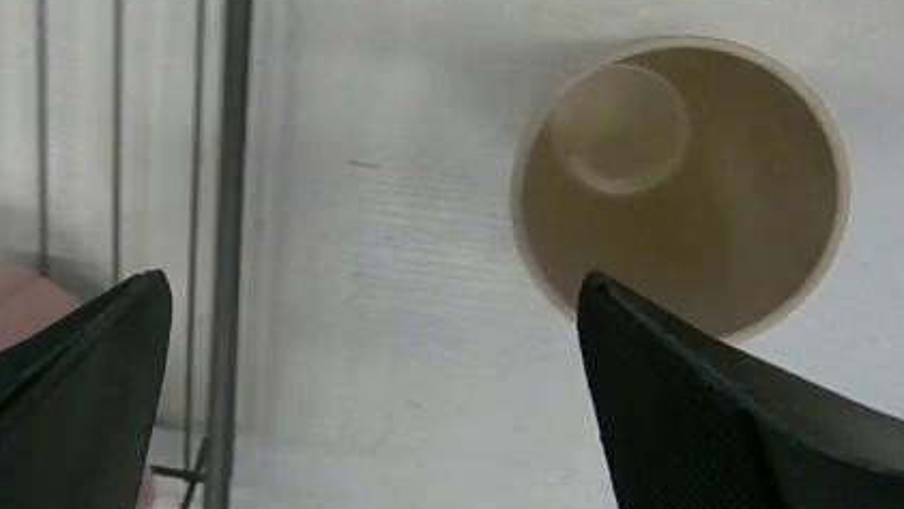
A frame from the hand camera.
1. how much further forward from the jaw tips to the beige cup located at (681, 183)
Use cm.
around 9.8 cm
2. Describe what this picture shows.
Two dark gripper fingers reach over a pale surface with a beige cup-like container on the right, and a wire rack and something pink on the left.
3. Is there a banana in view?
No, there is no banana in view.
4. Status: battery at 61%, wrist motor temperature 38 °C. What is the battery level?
The battery is at 61%.
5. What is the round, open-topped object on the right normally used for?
It is normally used for holding drinks or food.
